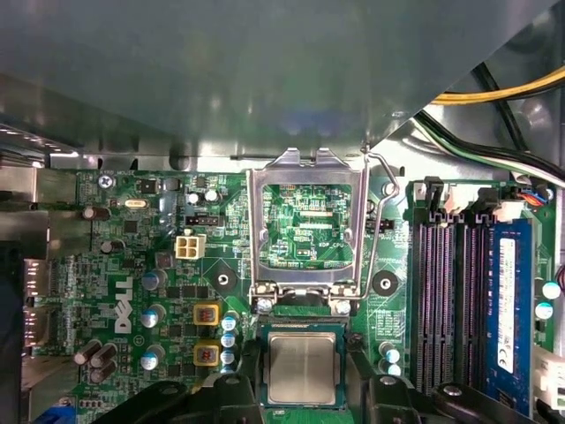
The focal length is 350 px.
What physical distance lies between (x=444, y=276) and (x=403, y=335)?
0.03m

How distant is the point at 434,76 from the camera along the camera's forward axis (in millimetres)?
70

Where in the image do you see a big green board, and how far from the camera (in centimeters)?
(140,266), 16.2 centimeters

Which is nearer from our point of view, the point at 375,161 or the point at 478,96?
the point at 478,96

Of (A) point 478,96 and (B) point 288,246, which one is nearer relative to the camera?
(A) point 478,96

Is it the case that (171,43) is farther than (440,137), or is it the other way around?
(440,137)

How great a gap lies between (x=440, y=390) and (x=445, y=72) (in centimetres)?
8.8

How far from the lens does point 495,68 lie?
0.572 ft

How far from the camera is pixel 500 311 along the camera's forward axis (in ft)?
0.47

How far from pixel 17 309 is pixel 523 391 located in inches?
7.13

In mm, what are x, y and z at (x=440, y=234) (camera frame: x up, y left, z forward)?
(-8, -72, 158)

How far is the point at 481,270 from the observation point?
15.5 centimetres

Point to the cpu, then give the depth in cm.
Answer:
[303, 367], 15.4 cm

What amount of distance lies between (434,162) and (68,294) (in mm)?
186

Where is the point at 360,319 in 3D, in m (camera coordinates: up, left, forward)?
(-0.048, -0.037, 0.162)

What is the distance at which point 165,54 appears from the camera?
0.07 m

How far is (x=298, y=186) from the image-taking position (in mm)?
163

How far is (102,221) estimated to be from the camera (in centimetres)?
16.3

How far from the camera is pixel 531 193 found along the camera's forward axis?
5.89 inches
